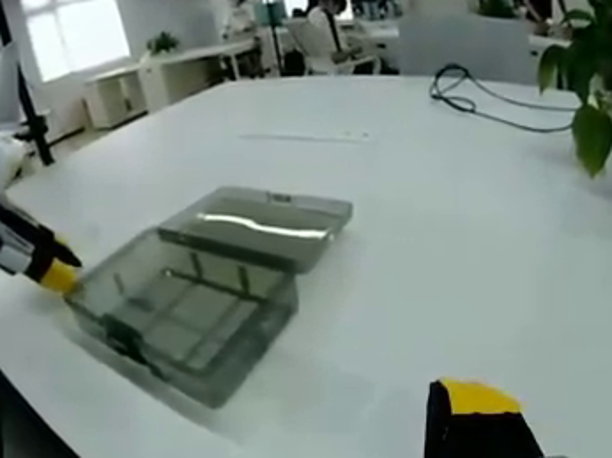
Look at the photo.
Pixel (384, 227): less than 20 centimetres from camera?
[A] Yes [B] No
B

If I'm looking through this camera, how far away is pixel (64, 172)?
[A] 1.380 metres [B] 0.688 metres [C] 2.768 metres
B

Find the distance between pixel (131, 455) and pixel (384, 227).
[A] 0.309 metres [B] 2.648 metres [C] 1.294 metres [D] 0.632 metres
A

